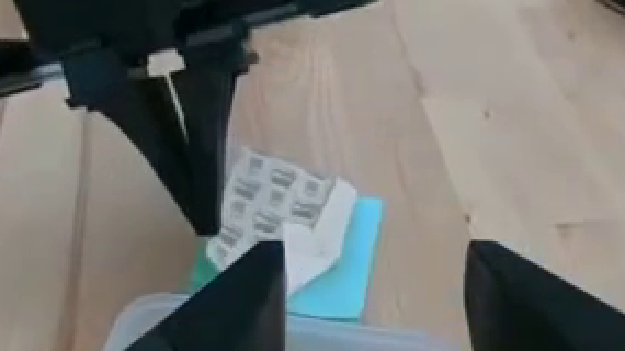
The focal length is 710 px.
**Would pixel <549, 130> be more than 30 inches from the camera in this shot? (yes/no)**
No

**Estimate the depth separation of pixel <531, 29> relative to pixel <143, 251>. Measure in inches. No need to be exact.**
6

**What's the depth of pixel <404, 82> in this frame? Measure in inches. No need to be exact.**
17

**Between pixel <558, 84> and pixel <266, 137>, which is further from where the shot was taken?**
pixel <558, 84>

